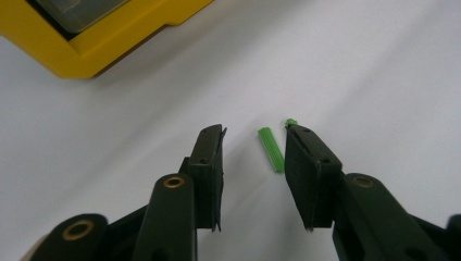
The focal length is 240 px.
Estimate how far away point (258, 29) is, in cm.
15.8
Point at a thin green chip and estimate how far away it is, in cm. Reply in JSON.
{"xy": [264, 133], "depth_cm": 12.8}
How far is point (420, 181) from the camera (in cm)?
11.8
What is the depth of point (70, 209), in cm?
12.2
